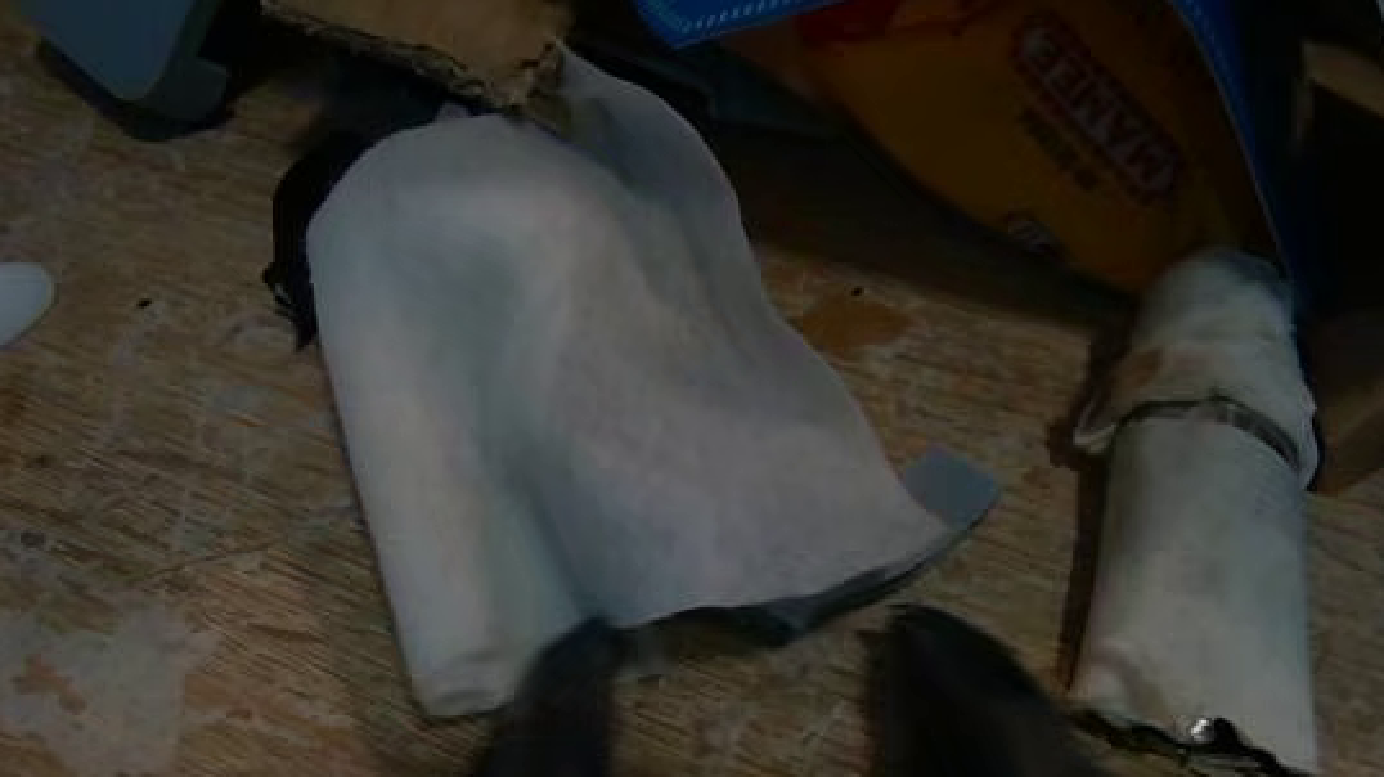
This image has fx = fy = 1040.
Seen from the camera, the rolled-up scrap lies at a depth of 12.8cm.
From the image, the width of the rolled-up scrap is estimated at 2.5cm.
